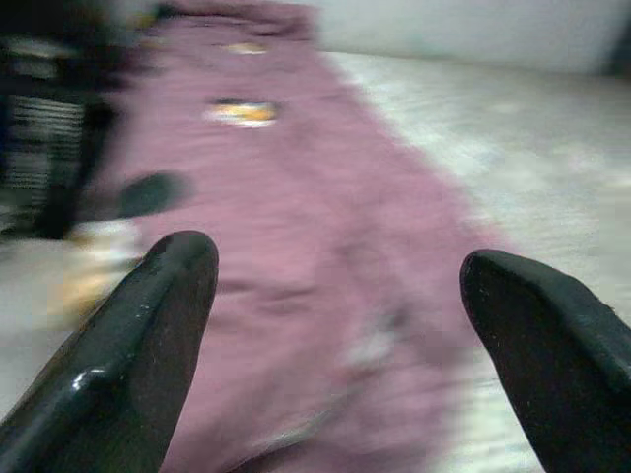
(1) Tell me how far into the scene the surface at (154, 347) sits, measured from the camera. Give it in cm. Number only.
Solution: 6.3
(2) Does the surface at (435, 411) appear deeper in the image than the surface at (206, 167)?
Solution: no
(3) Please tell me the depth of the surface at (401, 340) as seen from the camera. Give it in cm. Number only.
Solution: 26.4
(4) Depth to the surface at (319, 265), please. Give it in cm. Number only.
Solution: 36.8
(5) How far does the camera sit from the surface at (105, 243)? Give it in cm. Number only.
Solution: 37.8
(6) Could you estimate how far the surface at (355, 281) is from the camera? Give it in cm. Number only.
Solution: 29.4
